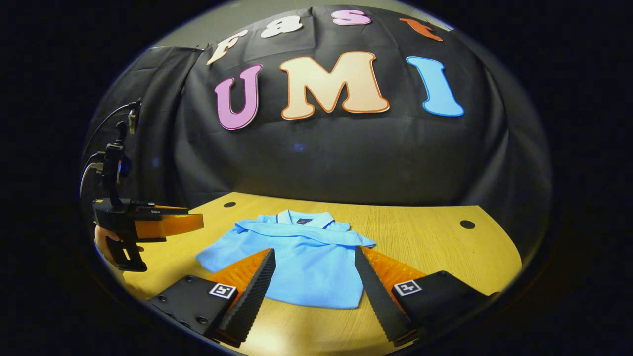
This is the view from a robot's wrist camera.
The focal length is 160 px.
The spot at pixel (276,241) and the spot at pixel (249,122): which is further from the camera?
spot at pixel (249,122)

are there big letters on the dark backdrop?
yes, there are

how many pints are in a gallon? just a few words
eight pints

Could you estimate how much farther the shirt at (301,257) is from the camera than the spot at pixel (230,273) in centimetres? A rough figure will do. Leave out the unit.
20

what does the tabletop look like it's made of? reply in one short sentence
it looks like it's made of wood.

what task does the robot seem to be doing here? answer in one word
folding

